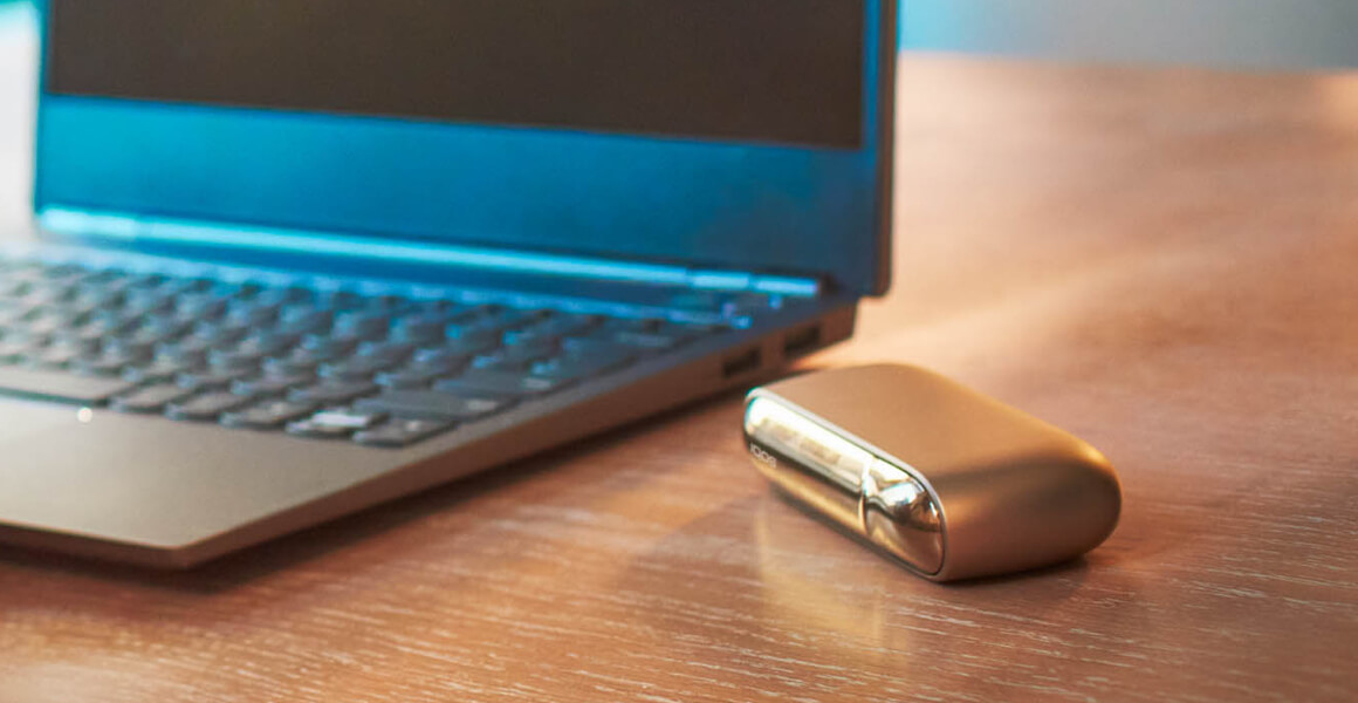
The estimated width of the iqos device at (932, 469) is 4.4 centimetres.
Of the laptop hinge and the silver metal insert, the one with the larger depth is the laptop hinge.
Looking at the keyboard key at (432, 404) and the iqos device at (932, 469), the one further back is the keyboard key.
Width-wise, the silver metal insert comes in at 1.8 centimetres.
